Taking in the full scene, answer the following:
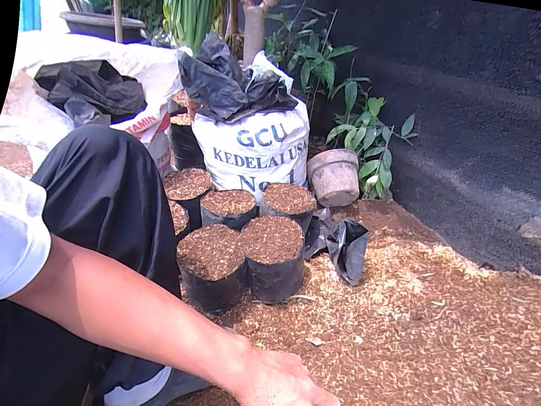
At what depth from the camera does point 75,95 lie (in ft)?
2.19

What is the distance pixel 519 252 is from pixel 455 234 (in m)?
0.16

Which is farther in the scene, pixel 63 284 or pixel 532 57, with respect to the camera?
pixel 532 57

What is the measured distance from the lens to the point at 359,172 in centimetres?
92.4

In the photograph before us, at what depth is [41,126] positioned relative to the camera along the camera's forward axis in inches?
25.62

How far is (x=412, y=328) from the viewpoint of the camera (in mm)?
548

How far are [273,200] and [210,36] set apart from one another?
18.36 inches

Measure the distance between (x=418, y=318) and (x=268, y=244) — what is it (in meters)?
0.36

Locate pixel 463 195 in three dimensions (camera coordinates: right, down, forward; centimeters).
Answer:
(57.8, -2.3, 78.1)

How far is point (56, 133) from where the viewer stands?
0.65 meters

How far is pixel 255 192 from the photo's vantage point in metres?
0.82

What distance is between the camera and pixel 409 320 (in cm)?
55.8

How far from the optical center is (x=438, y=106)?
0.80 meters

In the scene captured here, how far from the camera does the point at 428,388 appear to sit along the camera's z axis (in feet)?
1.49

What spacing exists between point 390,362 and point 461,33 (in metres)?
0.83

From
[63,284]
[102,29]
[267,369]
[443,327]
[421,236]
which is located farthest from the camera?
[102,29]

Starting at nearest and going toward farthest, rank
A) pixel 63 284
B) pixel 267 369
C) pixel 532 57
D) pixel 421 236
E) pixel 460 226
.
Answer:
pixel 63 284, pixel 267 369, pixel 532 57, pixel 460 226, pixel 421 236

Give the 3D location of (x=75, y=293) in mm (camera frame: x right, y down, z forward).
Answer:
(-203, 94, 272)

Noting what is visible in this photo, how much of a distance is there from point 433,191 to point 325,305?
542mm

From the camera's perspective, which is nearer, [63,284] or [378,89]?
[63,284]

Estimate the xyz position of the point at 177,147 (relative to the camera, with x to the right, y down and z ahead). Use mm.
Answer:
(-374, -225, 1051)

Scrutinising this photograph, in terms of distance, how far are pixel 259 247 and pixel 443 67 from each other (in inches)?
28.84

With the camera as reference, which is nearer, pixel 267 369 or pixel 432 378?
pixel 267 369
